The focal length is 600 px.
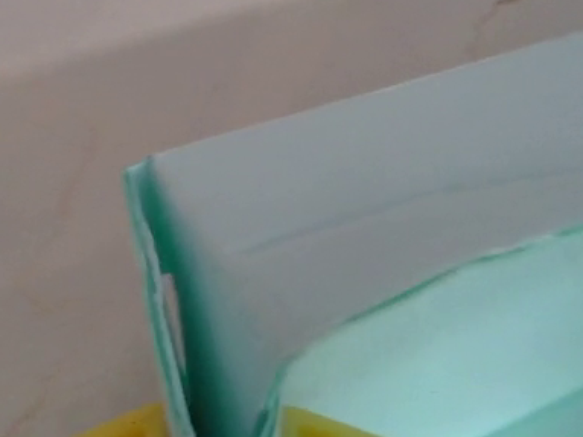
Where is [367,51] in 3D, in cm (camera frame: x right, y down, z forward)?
(2.3, -5.1, 18.5)

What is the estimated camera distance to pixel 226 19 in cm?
17.7

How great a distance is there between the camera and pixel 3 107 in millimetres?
150

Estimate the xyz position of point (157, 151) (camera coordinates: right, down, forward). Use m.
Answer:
(-0.036, -0.018, 0.157)

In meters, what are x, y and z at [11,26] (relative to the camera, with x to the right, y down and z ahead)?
(-0.078, -0.054, 0.159)

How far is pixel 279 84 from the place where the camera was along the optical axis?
0.17 m

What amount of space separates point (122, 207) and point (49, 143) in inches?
1.03

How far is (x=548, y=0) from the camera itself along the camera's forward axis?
0.21m

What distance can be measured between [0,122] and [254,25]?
0.08 m

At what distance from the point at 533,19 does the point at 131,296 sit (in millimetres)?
158

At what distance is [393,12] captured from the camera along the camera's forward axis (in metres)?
0.19

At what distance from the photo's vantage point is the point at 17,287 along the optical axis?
0.446 feet

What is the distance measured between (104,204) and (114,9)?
0.200ft

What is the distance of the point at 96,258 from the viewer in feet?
0.47

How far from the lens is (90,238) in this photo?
14.5cm

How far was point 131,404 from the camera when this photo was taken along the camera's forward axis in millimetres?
134
